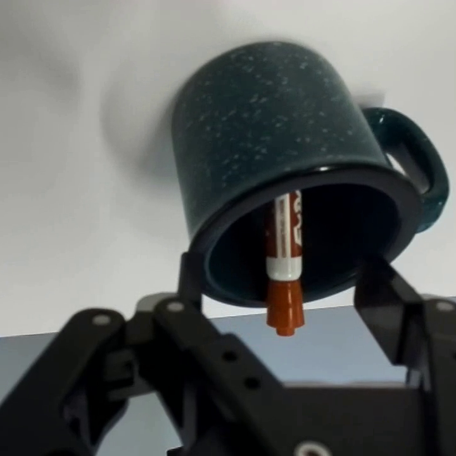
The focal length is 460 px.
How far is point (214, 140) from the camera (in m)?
0.20
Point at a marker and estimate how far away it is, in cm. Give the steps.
Location: (284, 241)
Edges: (266, 264), (301, 263)
Size in the image = √((301 − 266)² + (264 − 263)²) = 35 px
True size ≈ 1.7 cm
Depth = focal length × true size / size in the image = 460 × 1.7 / 35 = 22.3 cm
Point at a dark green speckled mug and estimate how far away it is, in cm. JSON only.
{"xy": [273, 133], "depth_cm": 17.9}
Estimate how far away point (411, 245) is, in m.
0.39
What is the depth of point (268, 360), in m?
1.14
